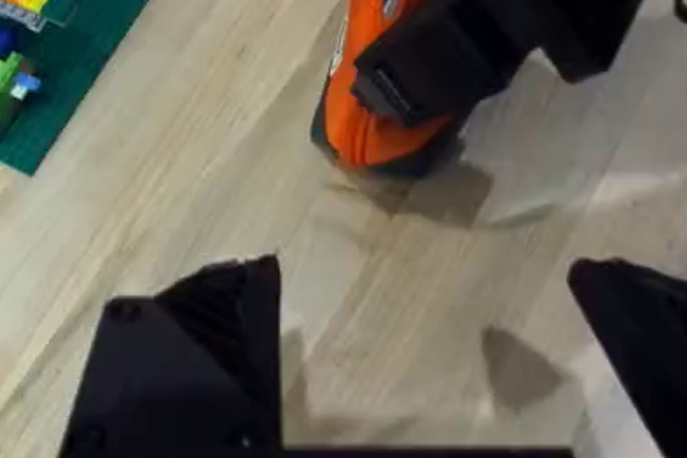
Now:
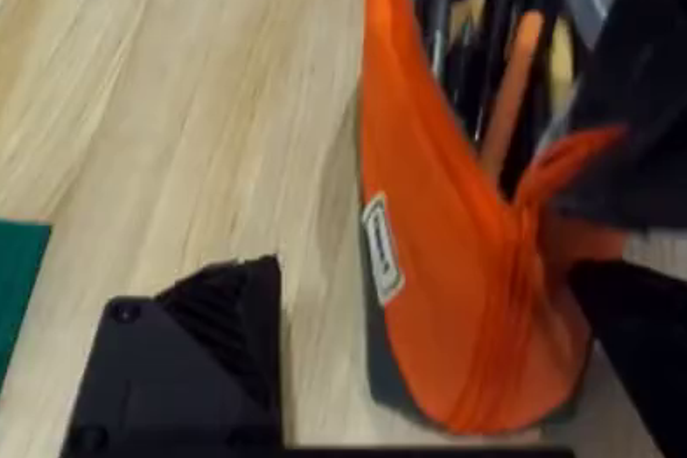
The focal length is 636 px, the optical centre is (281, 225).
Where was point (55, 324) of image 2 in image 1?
[139, 47]
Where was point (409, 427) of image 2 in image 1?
[329, 162]
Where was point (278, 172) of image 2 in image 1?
out of view
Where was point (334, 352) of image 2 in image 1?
[302, 110]
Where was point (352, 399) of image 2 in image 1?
[302, 138]
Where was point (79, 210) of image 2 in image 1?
out of view
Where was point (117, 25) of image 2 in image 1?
out of view
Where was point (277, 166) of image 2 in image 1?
out of view
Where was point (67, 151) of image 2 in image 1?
out of view
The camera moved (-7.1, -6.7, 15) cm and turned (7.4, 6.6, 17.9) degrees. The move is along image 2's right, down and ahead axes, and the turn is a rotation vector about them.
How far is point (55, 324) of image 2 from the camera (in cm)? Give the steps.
Match in image 1: (139, 47)
Lens distortion: small
Without the rotation = (139, 47) rotated by (-7.4, -6.6, -17.9) degrees = (28, 191)
Parallax in y = 191 - 324 = -133 px
Pixels from centre = 191 - 225 = -34 px
Depth = (focal length * move down - pixels from centre * move ahead) / parallax = (636 * (-6.7) - (-34) * 15) / (-133) = (-4261.2 - (-510)) / (-133) = -3751.2 / (-133) = 28.2 cm
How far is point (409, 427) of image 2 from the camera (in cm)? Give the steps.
Match in image 1: (329, 162)
Lens distortion: small
Without the rotation = (329, 162) rotated by (-7.4, -6.6, -17.9) degrees = (248, 243)
Parallax in y = 243 - 427 = -184 px
Pixels from centre = 243 - 225 = 18 px
Depth = (focal length * move down - pixels from centre * move ahead) / parallax = (636 * (-6.7) - 18 * 15) / (-184) = (-4261.2 - 270) / (-184) = -4531.2 / (-184) = 24.6 cm
